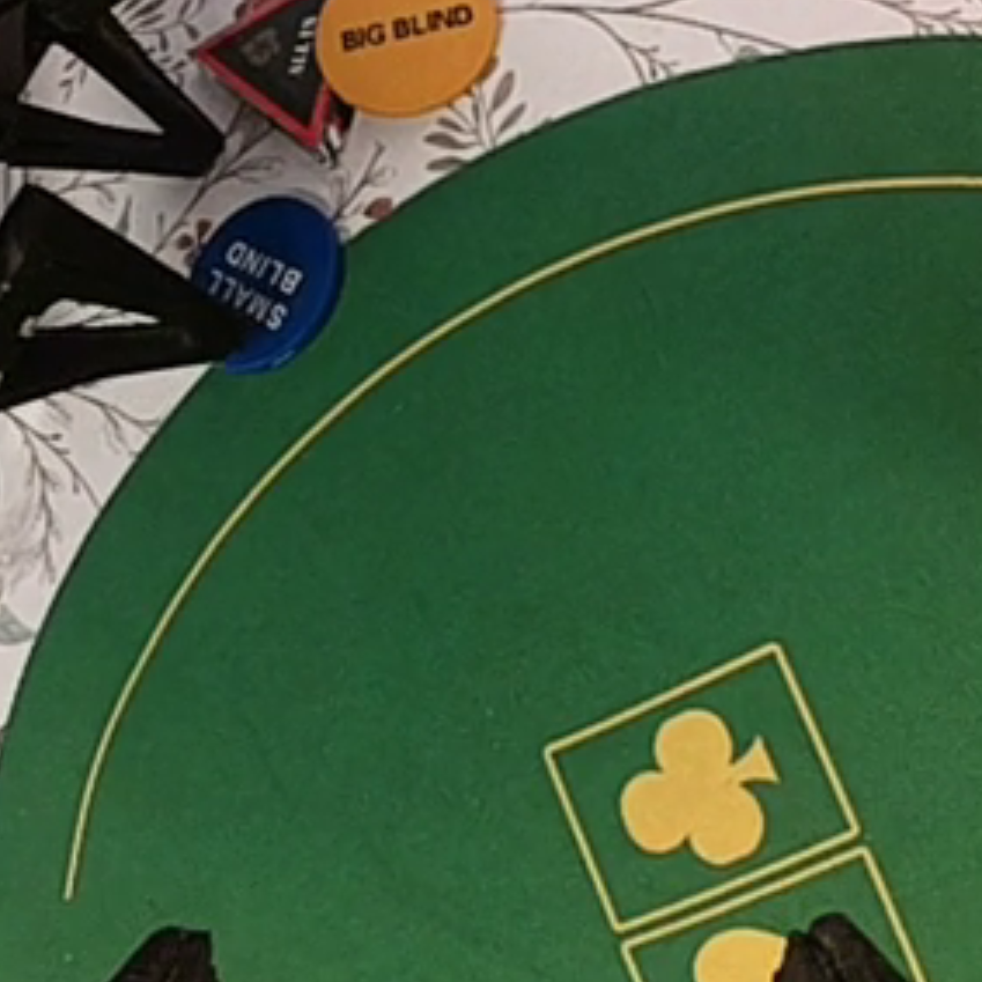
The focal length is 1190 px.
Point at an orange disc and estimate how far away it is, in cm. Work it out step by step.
Pixel: (411, 26)
Edges: (320, 34), (497, 34)
Size in pixels = 497 - 320 = 177 px
Physical size ≈ 4.7 cm
Depth = focal length · physical size / size in pixels = 1190 · 4.7 / 177 = 31.6 cm
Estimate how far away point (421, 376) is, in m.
0.279
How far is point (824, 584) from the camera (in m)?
0.229
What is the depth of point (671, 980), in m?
0.219
